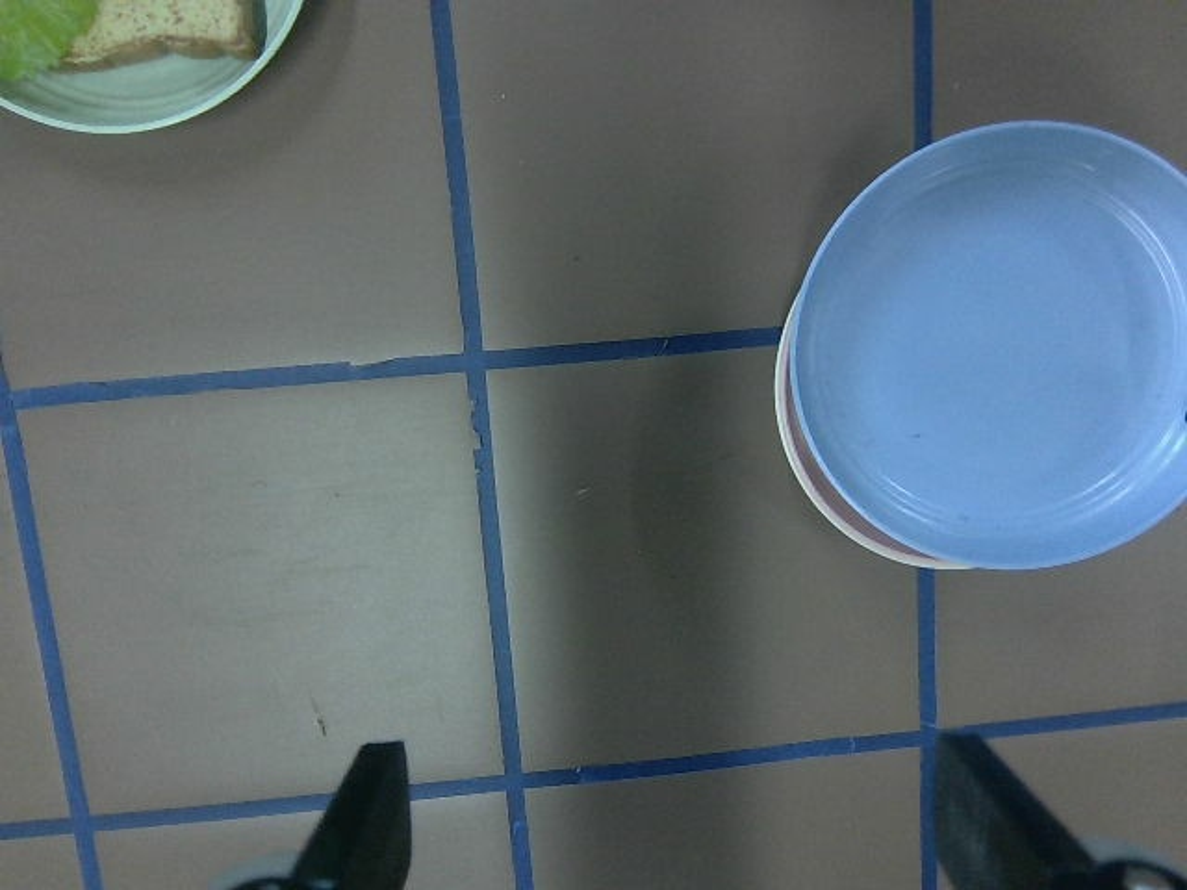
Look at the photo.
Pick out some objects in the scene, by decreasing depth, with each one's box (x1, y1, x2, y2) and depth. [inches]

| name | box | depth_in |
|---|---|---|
| blue plate | [790, 122, 1187, 567] | 18.3 |
| light green plate | [0, 0, 302, 134] | 16.6 |

